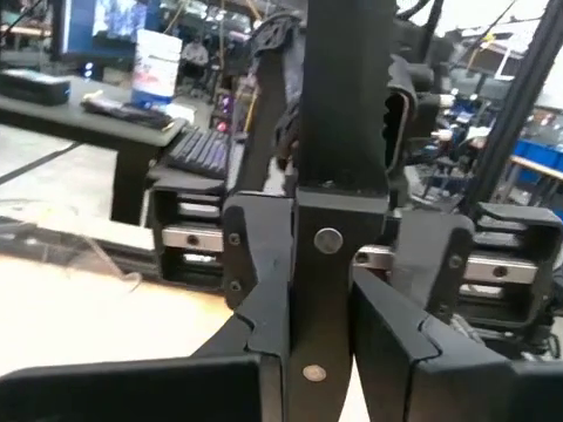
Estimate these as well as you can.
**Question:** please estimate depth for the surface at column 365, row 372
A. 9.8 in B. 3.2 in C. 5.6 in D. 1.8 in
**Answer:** B. 3.2 in

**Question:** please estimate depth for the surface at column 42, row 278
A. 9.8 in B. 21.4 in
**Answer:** B. 21.4 in

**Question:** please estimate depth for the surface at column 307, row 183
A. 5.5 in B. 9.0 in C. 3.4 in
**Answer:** C. 3.4 in

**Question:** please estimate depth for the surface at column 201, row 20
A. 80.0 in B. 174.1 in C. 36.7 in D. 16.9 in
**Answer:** B. 174.1 in

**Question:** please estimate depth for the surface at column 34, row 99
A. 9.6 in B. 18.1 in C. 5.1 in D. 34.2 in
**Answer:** D. 34.2 in

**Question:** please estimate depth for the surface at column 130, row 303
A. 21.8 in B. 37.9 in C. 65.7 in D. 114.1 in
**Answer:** A. 21.8 in

